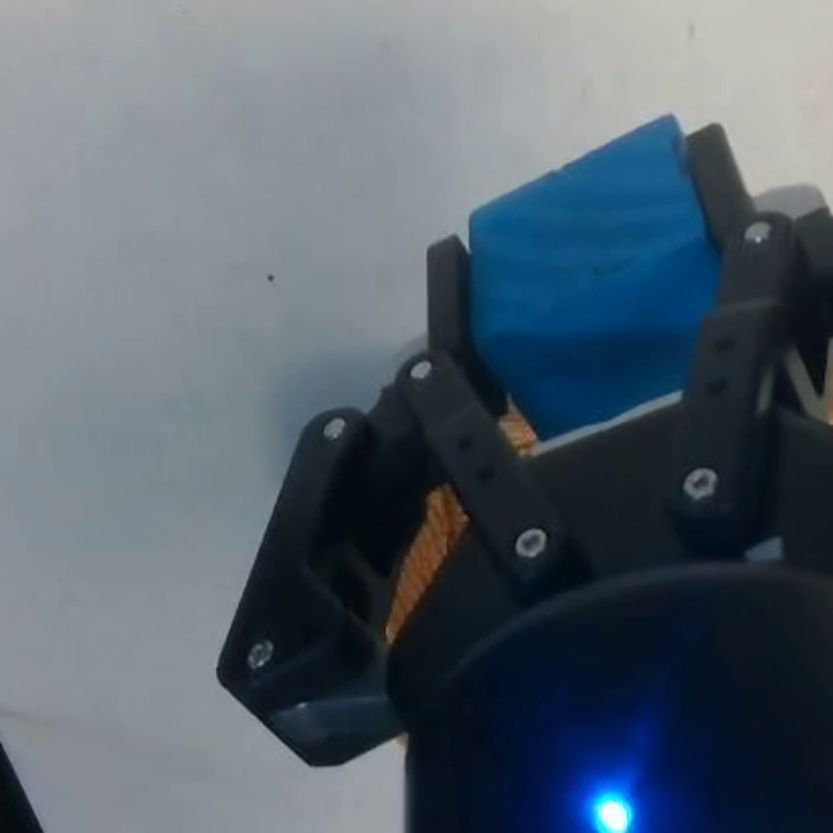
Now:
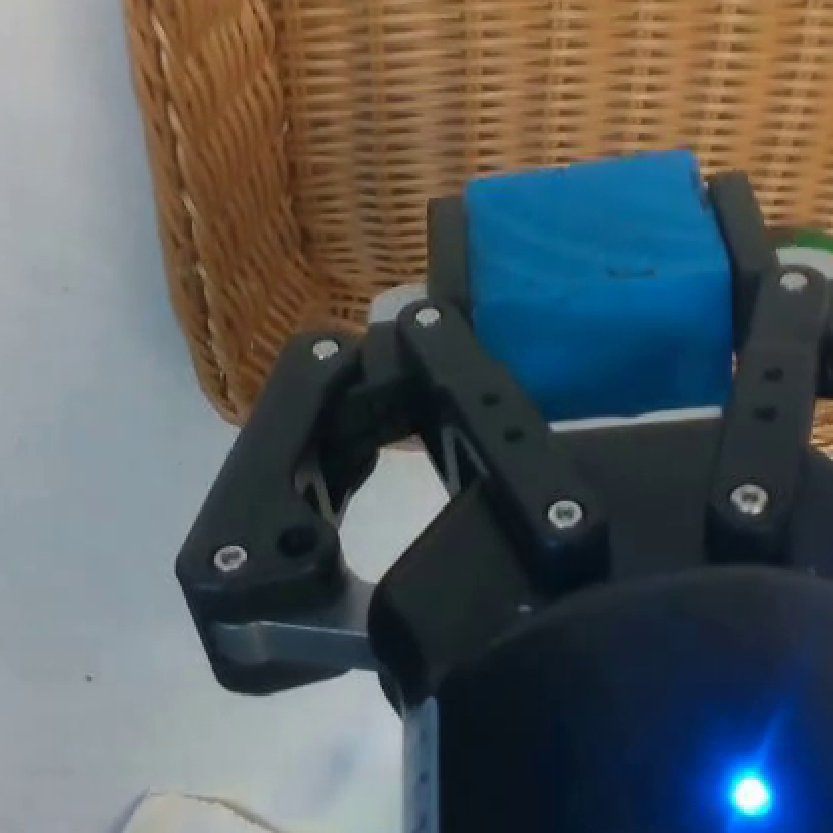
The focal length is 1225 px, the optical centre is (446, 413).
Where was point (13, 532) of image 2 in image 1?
[225, 792]
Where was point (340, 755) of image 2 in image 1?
out of view
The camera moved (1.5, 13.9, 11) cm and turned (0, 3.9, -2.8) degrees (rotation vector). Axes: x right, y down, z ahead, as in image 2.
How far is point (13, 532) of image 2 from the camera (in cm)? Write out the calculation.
Match in image 1: (225, 792)
Lens distortion: small
With the camera's turn undone = (225, 792) rotated by (0, -3.9, 2.8) degrees = (119, 784)
Shift in y = 784 - 532 = 252 px
Pixels from centre = 784 - 413 = 371 px
Depth = (focal length × move down - pixels from centre × move ahead) / shift = (1225 × 13.9 - 371 × 11) / 252 = (17027.5 - 4081) / 252 = 12946.5 / 252 = 51.4 cm
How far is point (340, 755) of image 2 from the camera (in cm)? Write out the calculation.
Match in image 1: out of view, so can't triangulate
Depth ≈ 61.6 cm
